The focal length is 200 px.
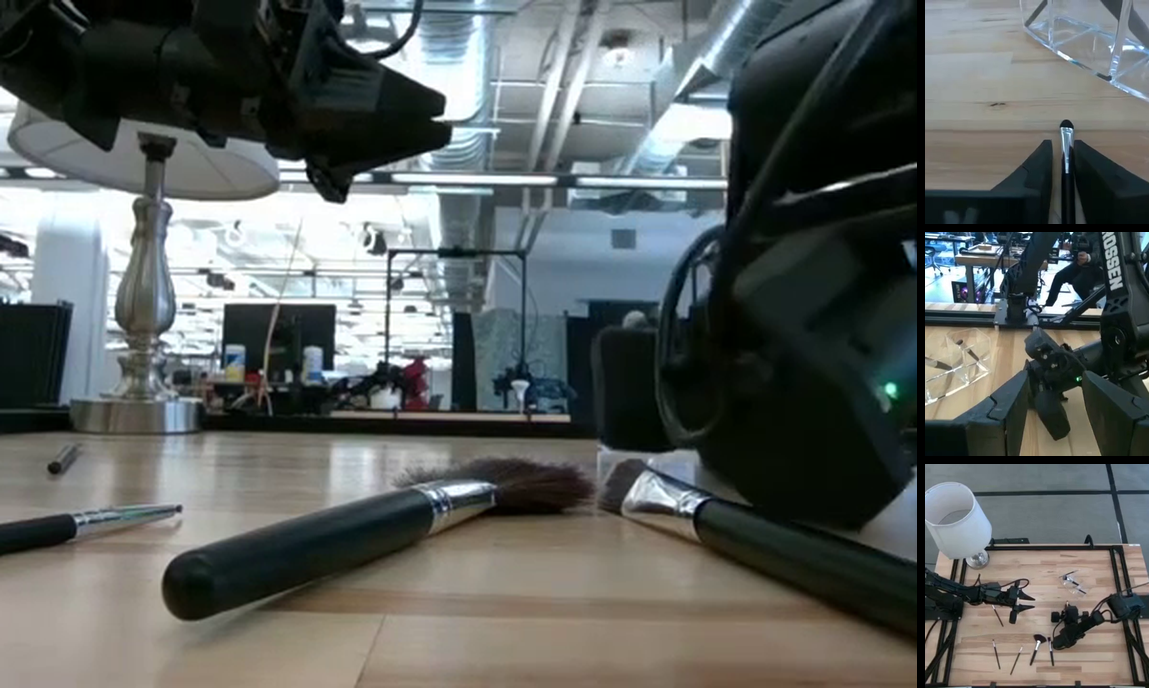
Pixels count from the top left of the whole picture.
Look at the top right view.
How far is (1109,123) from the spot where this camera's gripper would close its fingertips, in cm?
4.1

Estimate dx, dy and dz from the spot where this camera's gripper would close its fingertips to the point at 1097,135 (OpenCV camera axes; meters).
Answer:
(0.023, -0.004, 0.016)

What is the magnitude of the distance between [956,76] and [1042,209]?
0.147 meters

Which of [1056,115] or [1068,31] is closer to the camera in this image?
[1056,115]

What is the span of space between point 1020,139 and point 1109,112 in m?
0.063

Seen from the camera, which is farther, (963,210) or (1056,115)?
(1056,115)

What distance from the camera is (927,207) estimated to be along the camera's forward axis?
0.036m

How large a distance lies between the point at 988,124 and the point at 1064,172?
66mm

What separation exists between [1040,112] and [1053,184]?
0.055 metres

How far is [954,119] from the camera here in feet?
0.481

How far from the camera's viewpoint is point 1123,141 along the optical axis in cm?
12.0

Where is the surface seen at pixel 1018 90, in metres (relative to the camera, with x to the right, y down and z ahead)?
(-0.014, -0.017, 0.158)

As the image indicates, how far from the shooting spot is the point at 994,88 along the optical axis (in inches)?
6.38

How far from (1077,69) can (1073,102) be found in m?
0.037

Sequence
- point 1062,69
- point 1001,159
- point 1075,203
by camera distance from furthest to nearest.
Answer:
1. point 1062,69
2. point 1001,159
3. point 1075,203

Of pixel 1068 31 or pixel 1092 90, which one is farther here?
pixel 1068 31

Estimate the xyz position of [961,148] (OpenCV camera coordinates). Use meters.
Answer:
(-0.048, 0.024, 0.130)

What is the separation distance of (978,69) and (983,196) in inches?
6.15

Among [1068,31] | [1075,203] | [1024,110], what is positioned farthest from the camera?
[1068,31]

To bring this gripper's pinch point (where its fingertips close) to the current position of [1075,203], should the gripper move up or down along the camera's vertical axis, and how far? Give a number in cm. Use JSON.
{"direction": "down", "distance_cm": 2.4}

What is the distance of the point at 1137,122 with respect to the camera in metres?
0.129

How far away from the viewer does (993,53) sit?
0.618ft

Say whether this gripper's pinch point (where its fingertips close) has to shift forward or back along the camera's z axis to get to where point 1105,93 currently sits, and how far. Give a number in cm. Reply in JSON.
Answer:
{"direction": "forward", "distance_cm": 3.9}

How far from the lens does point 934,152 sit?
131 mm

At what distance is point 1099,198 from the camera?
0.226ft

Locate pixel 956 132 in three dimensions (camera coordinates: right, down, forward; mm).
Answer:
(-54, 14, 139)

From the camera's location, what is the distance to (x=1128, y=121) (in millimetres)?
130
